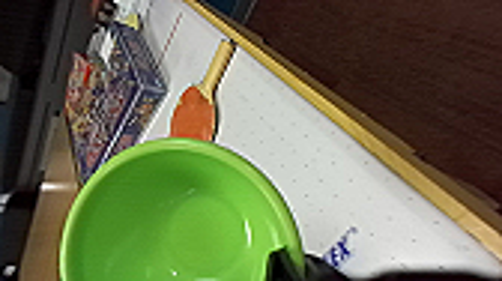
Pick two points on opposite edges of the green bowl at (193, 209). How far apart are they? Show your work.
Physical span ≈ 11.7 cm
Edge pixels: (70, 209), (288, 209)
Apparent span = 288 - 70 = 218 px
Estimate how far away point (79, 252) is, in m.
0.151
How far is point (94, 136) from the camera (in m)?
0.742
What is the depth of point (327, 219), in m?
0.301
